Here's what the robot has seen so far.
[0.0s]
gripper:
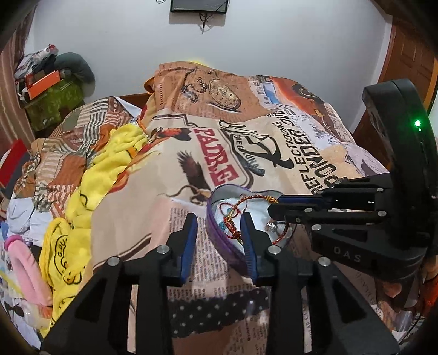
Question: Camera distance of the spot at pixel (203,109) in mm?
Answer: 451mm

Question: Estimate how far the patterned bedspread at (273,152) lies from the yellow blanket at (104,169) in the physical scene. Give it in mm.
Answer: 321mm

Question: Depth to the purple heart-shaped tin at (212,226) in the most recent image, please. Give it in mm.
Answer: 160mm

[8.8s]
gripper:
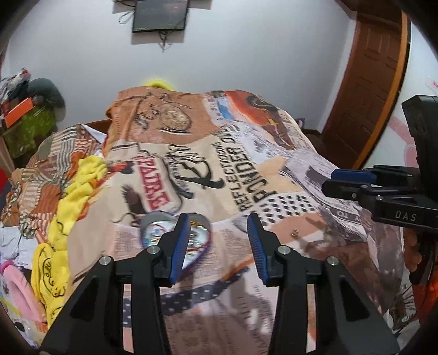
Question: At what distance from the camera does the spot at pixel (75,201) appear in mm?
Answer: 283mm

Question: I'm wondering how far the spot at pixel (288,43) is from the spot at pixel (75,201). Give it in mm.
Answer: 1872mm

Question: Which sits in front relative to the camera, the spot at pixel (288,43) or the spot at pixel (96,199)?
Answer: the spot at pixel (96,199)

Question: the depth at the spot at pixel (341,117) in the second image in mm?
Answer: 1599mm

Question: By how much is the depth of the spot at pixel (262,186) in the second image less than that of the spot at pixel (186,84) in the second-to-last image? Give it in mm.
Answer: 148mm

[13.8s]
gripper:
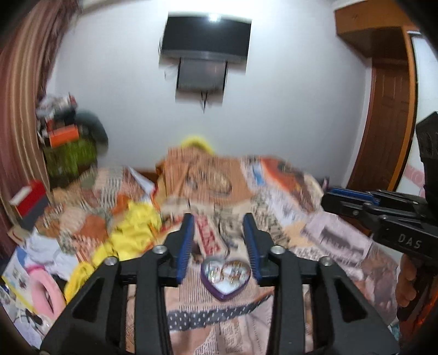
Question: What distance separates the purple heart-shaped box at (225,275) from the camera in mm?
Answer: 288mm

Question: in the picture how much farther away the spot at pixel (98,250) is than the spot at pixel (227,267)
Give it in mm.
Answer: 106mm

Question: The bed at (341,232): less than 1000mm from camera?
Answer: yes

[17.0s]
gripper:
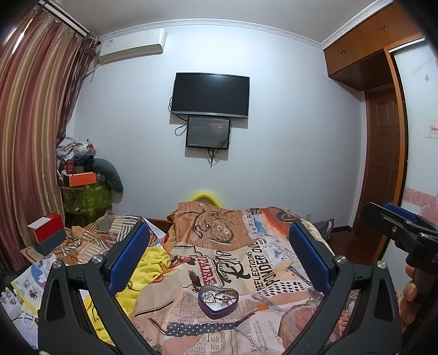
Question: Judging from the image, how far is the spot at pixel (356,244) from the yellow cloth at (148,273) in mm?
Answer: 2369mm

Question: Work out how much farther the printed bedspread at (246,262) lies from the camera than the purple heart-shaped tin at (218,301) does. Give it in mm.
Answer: 189mm

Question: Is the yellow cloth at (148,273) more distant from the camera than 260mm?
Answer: yes

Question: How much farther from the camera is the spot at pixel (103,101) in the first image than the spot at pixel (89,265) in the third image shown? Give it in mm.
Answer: 290mm

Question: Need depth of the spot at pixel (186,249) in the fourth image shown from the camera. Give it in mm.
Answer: 651mm

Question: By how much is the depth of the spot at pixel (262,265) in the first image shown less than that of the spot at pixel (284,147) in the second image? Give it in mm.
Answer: 396mm

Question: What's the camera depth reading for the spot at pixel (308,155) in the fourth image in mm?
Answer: 1677mm

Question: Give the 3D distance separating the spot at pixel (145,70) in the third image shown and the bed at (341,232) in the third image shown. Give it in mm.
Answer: 1708mm

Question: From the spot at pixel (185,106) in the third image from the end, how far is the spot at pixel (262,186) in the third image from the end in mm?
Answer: 516mm

